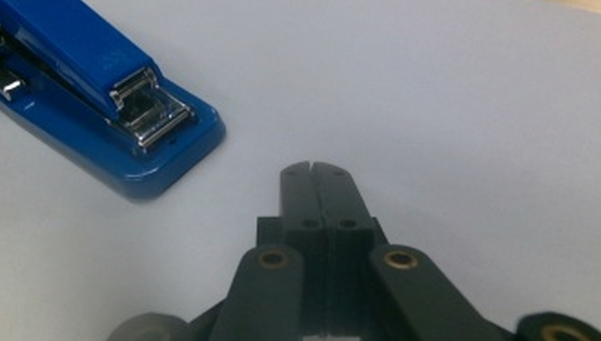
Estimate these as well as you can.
**Question:** How do the stapler seen at <62, 42> and pixel <6, 88> compare, which is closer to the camera?
**Answer:** The stapler seen at <62, 42> is in front.

**Question:** Hey, which is nearer the camera, pixel <357, 108> or pixel <405, 274>?
**Answer:** It looks like pixel <405, 274> is nearer.

**Question:** How far away does pixel <292, 42> sit from the point where this was shot?
**Answer:** 21 cm or so.

**Question:** 7.2 cm: is pixel <454, 150> farther than that from the camera? True or false?
**Answer:** true

**Question:** What is the distance between the camera and pixel <581, 216>?
**Answer:** The camera is 14 cm from pixel <581, 216>.

